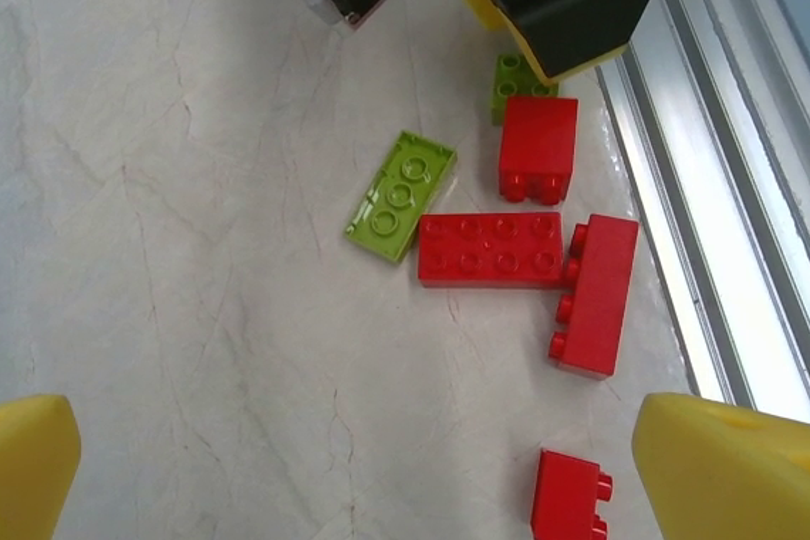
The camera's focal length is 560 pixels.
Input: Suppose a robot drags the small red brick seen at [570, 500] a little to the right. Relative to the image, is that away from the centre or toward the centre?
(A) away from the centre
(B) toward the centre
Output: (A)
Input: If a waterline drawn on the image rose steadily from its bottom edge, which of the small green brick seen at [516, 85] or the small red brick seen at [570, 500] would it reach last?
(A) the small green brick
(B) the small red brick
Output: (A)
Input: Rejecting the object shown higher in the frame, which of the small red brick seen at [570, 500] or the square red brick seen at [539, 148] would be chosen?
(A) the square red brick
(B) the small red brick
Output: (B)
